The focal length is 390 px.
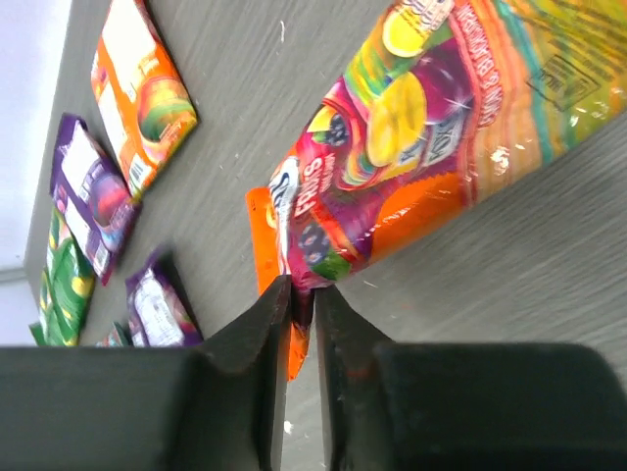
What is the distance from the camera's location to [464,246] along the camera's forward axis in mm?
179

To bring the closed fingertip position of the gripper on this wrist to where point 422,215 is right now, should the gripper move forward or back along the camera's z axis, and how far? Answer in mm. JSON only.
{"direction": "back", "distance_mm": 38}

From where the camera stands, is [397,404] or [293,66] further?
[293,66]

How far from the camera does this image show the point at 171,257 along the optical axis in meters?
0.366

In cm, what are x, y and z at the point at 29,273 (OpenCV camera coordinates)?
(-57.2, 6.8, 78.3)

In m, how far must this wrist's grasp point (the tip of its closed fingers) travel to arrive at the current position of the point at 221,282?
0.182

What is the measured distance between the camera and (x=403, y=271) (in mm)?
202

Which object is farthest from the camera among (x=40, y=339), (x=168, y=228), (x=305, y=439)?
(x=40, y=339)

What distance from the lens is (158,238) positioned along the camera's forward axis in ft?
1.245

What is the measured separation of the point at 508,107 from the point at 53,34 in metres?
0.580

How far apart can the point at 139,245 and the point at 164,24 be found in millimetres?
217

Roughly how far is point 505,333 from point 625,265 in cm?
5.4

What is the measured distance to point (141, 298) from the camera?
35.4 cm

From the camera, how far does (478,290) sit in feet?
0.581

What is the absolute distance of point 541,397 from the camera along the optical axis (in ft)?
0.105

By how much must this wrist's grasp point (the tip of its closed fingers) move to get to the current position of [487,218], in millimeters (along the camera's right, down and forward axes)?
(82, -27, 21)

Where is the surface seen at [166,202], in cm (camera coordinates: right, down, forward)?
(-13.3, -3.5, 35.9)

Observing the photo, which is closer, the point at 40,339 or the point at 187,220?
the point at 187,220

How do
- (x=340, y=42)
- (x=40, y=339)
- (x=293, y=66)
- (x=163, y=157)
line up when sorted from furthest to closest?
(x=40, y=339), (x=163, y=157), (x=293, y=66), (x=340, y=42)

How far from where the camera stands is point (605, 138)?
13.8 centimetres

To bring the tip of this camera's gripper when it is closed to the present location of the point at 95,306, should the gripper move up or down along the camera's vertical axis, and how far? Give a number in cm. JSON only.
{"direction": "down", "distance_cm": 7.5}

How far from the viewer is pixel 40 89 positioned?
0.531m

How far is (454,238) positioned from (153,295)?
263 mm

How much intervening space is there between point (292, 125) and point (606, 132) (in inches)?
6.25

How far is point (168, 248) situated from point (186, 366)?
0.353 meters

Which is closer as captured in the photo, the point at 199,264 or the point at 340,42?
the point at 340,42

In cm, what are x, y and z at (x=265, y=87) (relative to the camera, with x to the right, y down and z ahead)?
(-2.8, -9.9, 25.1)
